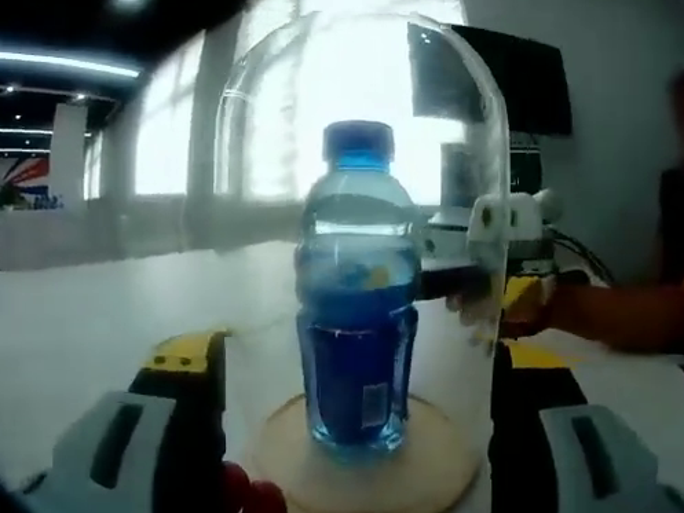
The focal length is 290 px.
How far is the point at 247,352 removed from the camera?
0.371 metres

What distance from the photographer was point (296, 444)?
17.8cm

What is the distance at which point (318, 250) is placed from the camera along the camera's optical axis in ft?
0.466

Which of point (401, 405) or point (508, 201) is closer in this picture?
point (401, 405)

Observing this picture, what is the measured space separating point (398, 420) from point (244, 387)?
19.5 cm

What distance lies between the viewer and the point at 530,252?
234 millimetres

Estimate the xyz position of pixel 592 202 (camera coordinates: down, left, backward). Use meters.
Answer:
(-0.184, -1.036, -0.865)

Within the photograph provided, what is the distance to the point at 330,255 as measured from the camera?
139 mm

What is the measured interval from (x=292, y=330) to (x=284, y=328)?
2.0 centimetres

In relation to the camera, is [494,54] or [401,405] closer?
[401,405]

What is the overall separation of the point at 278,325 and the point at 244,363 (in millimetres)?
134

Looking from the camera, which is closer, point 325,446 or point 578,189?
point 325,446

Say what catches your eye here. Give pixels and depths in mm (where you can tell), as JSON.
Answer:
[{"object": "Mizone bottle", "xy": [357, 310], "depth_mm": 136}, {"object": "clear glass dome cover", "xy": [359, 172]}]

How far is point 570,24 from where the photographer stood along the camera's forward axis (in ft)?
2.288

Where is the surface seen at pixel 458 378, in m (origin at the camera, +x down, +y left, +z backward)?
(0.145, -0.130, -0.296)

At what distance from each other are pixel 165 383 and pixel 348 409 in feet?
0.338

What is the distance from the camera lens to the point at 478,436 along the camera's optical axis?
0.189 meters

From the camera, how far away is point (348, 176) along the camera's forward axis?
13.9cm
